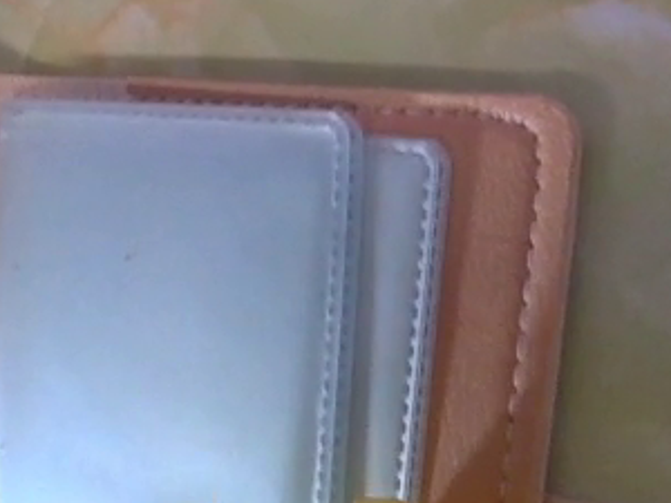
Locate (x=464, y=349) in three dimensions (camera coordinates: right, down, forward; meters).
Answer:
(0.014, 0.010, 0.095)

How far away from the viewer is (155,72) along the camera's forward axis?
11.8cm

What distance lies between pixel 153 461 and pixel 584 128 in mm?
65

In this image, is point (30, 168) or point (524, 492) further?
point (30, 168)

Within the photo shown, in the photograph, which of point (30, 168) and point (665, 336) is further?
point (30, 168)

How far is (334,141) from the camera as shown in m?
0.097

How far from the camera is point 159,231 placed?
10.7 centimetres

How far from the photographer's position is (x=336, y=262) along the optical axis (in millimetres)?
98

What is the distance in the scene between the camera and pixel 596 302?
0.092 meters

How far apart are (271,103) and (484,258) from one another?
0.103 ft

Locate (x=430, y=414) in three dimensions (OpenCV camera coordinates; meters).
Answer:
(0.010, 0.017, 0.096)

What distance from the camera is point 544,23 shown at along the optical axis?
0.092 metres

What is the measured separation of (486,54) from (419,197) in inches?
0.68

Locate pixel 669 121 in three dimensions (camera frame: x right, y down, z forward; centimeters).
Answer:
(3.3, -1.3, 8.7)

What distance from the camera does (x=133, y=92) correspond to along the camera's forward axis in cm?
11.3

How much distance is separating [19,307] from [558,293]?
0.071 m

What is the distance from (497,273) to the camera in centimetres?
9.4

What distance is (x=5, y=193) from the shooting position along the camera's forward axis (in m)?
0.117

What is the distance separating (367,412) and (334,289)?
0.046 ft

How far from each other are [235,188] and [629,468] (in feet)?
0.170
